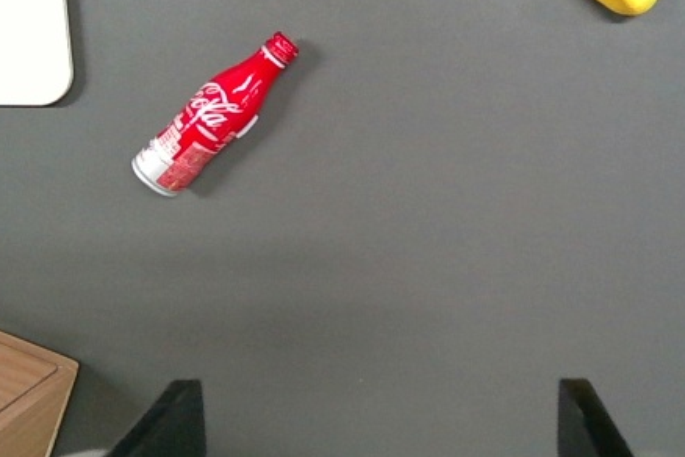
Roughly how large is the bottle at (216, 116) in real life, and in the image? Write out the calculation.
Real span ≈ 19.2 cm
Edge pixels: (148, 185), (292, 41)
Span in pixels = √((292 - 148)² + (185 - 41)²) = 204 px
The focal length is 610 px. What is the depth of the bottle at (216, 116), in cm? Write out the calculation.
Distance from the camera = focal length · real span / span in pixels = 610 · 19.2 / 204 = 57.4 cm
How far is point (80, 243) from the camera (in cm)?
62.5
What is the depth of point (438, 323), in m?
0.626
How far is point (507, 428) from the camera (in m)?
0.644
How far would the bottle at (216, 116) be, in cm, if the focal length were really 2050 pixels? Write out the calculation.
Distance from the camera = focal length · real span / span in pixels = 2050 · 19.2 / 204 = 192.9 cm
